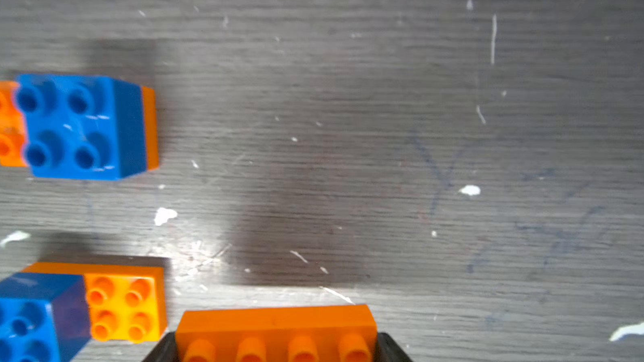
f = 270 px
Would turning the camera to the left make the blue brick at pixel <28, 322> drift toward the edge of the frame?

No

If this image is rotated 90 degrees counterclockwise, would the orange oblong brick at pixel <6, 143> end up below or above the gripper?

Below

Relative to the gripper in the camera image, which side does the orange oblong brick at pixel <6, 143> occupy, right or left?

Left

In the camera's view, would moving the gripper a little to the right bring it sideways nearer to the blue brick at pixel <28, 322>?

No

